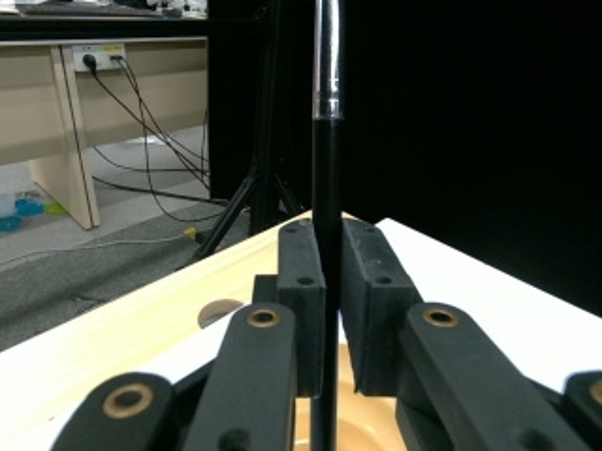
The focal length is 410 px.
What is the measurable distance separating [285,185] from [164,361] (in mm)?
1144

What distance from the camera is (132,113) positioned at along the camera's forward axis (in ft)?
5.034

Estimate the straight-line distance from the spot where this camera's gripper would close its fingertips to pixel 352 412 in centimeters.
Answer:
16.0

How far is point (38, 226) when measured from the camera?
5.361ft

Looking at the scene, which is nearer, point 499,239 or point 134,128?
point 499,239

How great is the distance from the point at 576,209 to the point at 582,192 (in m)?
0.034

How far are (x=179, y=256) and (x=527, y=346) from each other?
1.380m

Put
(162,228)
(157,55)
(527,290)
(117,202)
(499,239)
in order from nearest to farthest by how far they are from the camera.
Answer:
(527,290) → (499,239) → (157,55) → (162,228) → (117,202)

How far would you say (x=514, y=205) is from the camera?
0.853 meters

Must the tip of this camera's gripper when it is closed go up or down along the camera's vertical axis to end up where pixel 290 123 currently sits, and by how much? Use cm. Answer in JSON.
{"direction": "up", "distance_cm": 34.6}

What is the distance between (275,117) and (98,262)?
33.31 inches

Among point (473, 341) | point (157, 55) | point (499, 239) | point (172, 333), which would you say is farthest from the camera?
point (157, 55)

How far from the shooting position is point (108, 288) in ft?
4.543

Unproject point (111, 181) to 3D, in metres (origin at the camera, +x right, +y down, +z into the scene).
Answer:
(-0.944, -0.221, 2.014)

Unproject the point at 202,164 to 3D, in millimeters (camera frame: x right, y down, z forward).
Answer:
(-494, -305, 2031)

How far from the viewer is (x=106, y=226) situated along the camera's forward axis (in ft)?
5.525

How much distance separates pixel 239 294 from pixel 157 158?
205.1 cm

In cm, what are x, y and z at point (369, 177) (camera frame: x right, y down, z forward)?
(18.2, -12.8, 109.4)

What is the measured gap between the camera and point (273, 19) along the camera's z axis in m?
1.121

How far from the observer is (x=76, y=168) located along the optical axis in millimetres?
1507

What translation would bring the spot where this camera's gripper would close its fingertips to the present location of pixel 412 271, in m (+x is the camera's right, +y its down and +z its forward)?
(0.111, 0.041, 0.320)

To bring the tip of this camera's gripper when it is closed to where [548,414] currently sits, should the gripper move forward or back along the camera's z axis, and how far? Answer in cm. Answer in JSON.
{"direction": "back", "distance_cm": 6.5}

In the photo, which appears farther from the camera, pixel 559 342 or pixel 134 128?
pixel 134 128

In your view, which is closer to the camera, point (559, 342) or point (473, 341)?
point (473, 341)

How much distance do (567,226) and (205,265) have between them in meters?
0.716

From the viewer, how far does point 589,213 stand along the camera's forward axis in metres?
0.766

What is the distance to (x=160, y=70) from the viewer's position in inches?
60.68
